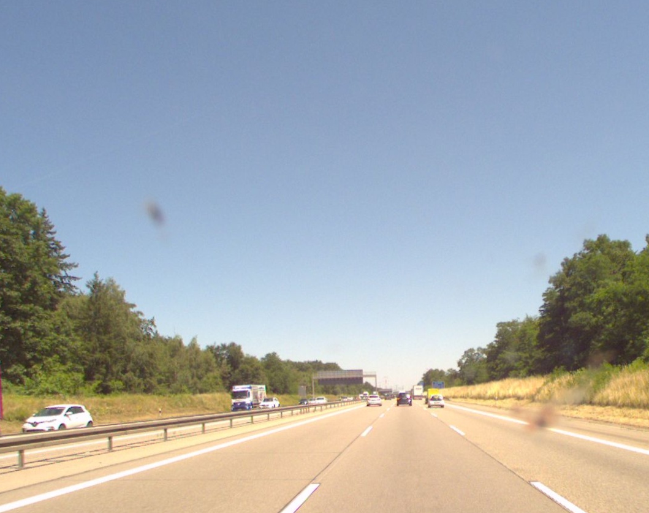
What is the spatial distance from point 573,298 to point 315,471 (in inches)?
2861

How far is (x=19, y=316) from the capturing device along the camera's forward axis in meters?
74.5

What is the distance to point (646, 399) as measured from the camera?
26936 millimetres

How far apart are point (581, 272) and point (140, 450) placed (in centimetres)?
7154

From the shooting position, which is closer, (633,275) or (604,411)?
(604,411)

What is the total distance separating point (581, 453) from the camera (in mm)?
13208

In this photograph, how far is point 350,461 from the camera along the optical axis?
12715mm

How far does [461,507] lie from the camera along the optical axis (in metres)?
7.07

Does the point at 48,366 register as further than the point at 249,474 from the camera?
Yes

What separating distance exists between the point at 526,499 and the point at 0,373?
99.0ft

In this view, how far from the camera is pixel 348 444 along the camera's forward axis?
57.5 ft

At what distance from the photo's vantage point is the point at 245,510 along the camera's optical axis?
755 cm

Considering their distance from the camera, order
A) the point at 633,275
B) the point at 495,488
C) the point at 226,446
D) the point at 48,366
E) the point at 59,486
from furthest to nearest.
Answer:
1. the point at 48,366
2. the point at 633,275
3. the point at 226,446
4. the point at 59,486
5. the point at 495,488

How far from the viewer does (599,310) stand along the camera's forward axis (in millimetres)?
67191

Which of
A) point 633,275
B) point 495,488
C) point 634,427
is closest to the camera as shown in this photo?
point 495,488

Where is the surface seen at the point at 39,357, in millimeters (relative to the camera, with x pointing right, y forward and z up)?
(-30534, 68095, -11238)

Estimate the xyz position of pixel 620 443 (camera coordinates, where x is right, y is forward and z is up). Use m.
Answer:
(8.55, 15.54, -5.17)

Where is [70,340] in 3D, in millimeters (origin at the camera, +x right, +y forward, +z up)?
(-29613, 74215, -10337)

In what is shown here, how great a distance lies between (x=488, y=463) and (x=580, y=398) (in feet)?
95.4

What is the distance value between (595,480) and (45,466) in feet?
38.6

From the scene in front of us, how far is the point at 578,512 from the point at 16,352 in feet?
225

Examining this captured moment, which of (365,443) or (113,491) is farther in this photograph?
(365,443)

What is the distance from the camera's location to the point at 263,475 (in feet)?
35.4
